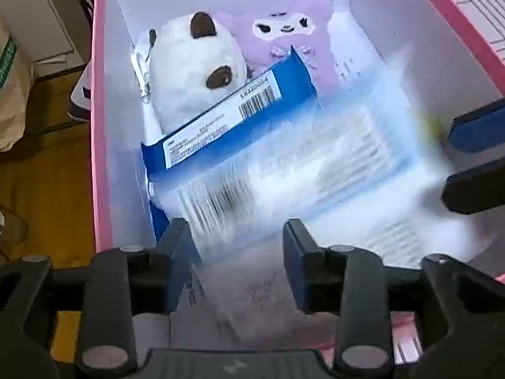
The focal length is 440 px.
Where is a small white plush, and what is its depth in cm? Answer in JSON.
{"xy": [197, 65], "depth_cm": 28.9}
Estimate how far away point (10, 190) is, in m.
1.171
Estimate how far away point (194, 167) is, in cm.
27.4
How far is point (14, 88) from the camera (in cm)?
104.2
